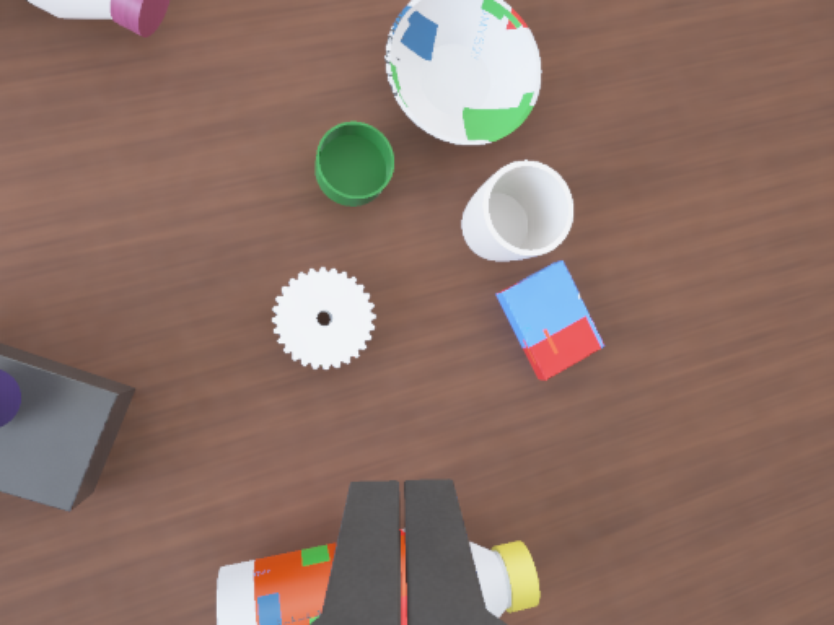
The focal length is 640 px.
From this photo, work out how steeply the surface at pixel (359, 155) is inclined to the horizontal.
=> 0°
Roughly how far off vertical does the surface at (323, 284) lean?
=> 90°
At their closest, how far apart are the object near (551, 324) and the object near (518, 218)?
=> 1.2 centimetres
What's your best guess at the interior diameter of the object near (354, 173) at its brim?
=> 3.6 centimetres
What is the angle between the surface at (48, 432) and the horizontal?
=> 0°
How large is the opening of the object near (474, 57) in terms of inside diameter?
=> 7.8 centimetres
